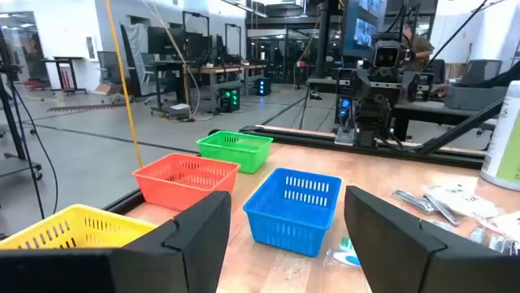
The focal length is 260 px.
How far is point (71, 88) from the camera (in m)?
5.301
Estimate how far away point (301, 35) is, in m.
5.483
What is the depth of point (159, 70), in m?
4.491
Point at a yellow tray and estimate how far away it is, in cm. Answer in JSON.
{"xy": [84, 227], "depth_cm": 33.8}
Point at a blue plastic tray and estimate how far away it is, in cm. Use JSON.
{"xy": [289, 207], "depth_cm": 44.6}
